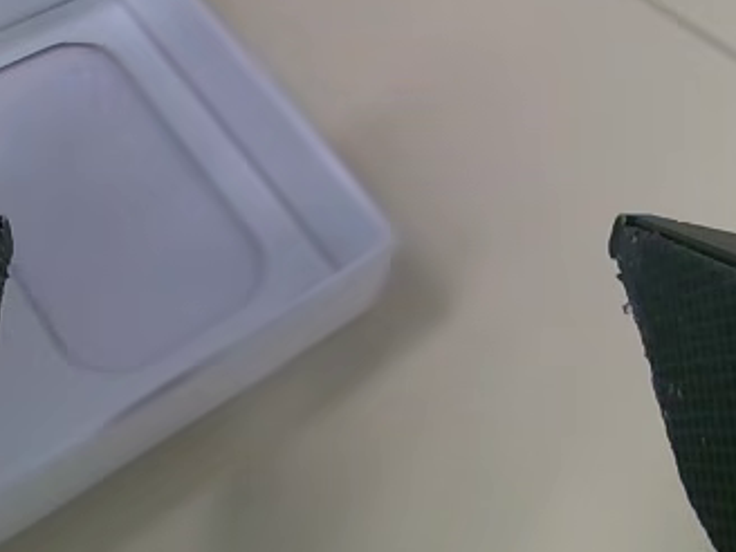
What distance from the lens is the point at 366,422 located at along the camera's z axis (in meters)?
0.159

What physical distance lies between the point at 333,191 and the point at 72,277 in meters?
0.052

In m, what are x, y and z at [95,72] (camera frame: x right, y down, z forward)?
(-0.059, -0.044, 0.184)

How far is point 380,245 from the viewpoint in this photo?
159 mm

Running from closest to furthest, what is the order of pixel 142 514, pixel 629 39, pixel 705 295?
pixel 705 295 → pixel 142 514 → pixel 629 39

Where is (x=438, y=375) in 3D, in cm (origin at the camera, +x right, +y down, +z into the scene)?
(1.2, 1.8, 16.6)

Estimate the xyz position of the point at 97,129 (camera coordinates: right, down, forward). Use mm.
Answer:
(-57, -31, 180)

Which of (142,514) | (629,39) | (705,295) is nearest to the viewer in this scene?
(705,295)

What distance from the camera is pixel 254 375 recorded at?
157mm

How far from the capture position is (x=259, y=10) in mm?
205

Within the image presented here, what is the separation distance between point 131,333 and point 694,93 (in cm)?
14.2

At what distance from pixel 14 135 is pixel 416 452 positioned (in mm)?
102

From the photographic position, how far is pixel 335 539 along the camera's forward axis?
0.149 m

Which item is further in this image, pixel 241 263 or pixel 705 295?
pixel 241 263

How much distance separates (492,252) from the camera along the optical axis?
0.181 m

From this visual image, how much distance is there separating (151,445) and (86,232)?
4.6cm

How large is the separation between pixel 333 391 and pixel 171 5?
9.0 cm

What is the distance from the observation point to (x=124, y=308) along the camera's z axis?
16.1 cm

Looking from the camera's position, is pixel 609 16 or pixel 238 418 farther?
pixel 609 16

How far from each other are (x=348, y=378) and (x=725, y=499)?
0.273ft

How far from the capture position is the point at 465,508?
15.5 cm

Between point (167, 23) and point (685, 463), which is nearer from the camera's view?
point (685, 463)

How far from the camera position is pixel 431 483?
15.6 centimetres
